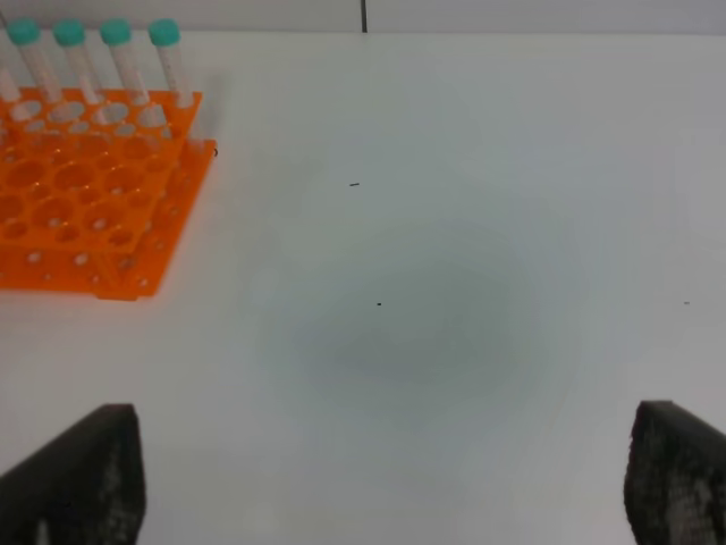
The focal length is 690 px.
Query: Give the pixel coordinates of a rack.
Result: (79, 193)
